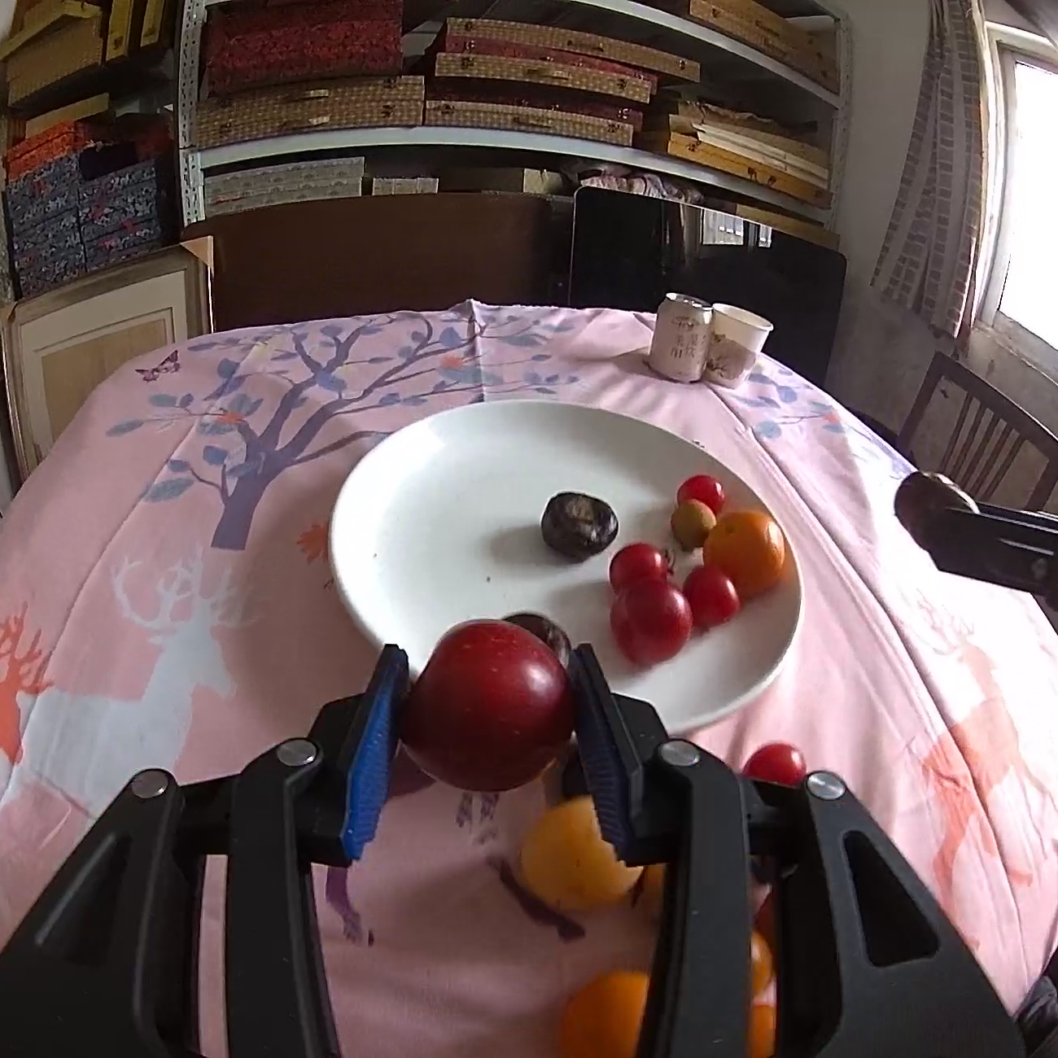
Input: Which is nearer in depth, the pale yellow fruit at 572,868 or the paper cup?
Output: The pale yellow fruit
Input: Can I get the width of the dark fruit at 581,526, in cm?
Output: 4.1 centimetres
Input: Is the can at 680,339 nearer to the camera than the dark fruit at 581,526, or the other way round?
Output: The dark fruit
